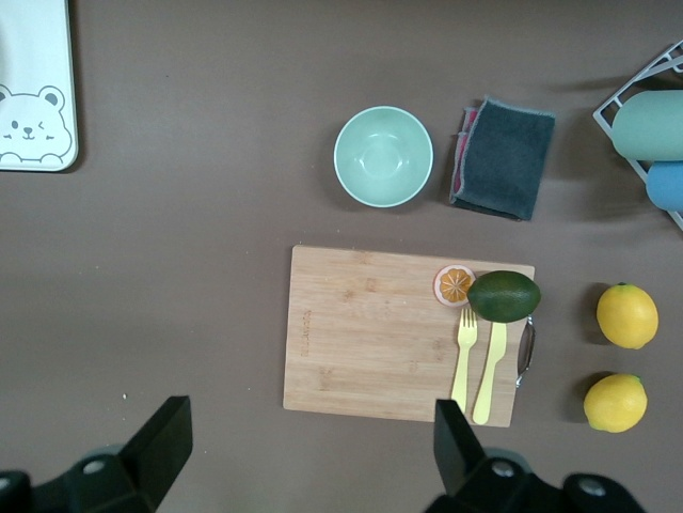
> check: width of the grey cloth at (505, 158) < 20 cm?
Yes
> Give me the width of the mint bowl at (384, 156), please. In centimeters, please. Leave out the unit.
12.3
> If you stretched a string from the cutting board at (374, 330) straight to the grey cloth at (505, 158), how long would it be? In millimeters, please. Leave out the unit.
286
